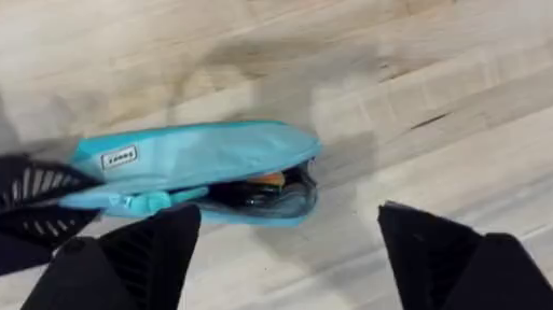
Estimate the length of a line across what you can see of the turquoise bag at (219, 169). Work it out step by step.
Real span ≈ 22.0 cm
Endpoints: (70, 161), (308, 175)
Apparent span = sqrt((308 - 70)^2 + (175 - 161)^2) = 238 px
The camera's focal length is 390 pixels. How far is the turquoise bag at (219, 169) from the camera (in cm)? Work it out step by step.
Depth = focal length * real span / apparent span = 390 * 22.0 / 238 = 36.1 cm
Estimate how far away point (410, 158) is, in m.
0.446
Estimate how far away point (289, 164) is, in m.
0.337
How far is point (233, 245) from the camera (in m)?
0.428
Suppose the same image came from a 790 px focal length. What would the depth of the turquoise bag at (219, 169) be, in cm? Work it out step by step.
Depth = focal length * real span / apparent span = 790 * 22.0 / 238 = 73.0 cm
